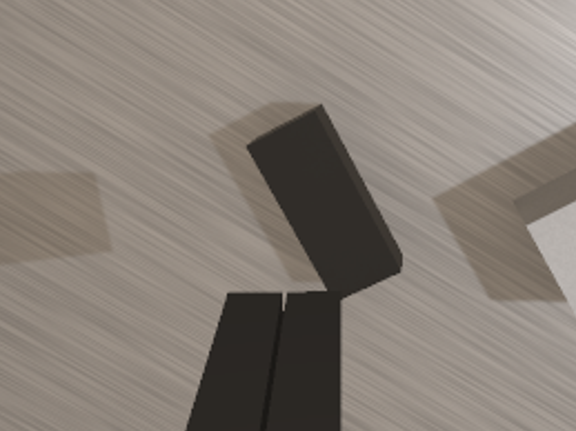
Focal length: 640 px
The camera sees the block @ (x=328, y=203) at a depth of 6 in.
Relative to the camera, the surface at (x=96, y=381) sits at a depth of 8 in.
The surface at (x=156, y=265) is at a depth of 8 in.
